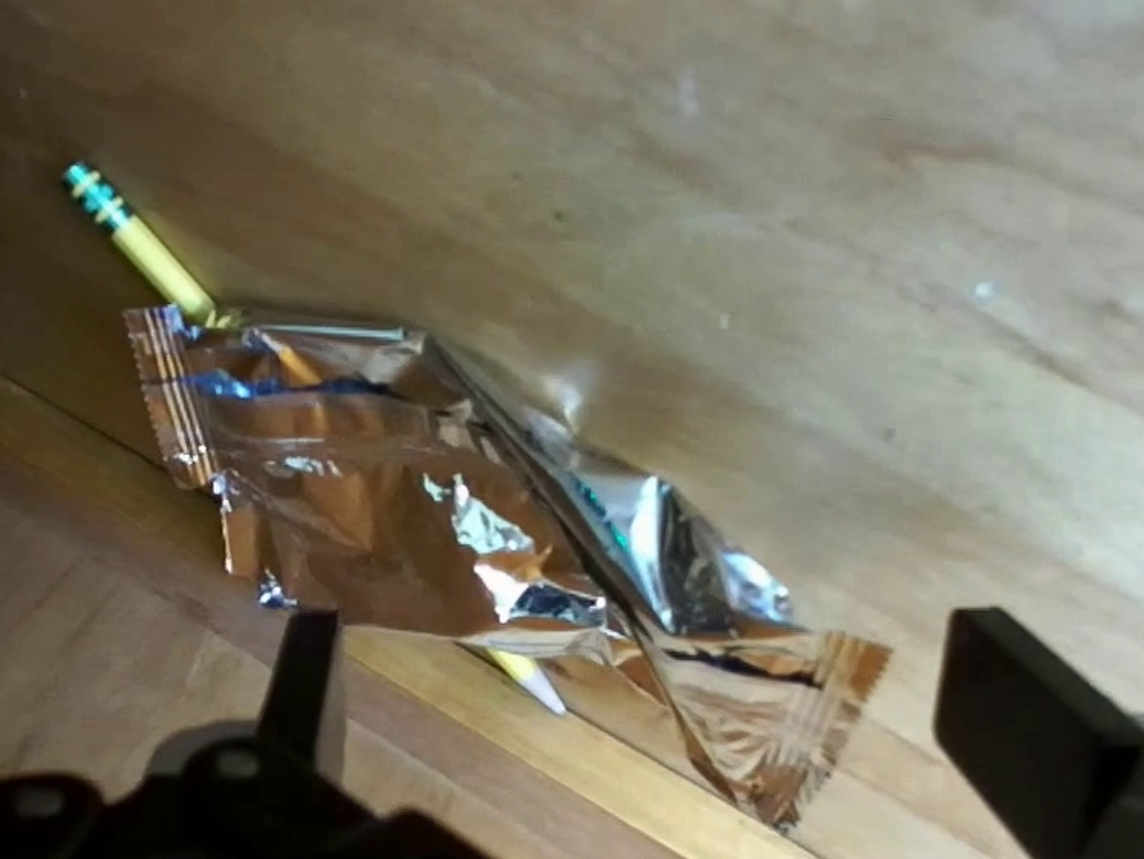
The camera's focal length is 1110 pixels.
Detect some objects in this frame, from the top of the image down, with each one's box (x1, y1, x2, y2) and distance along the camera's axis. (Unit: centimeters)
1. yellow marker: [64, 161, 214, 324]; 23.4 cm
2. copper foil wrapper: [128, 307, 889, 826]; 23.5 cm

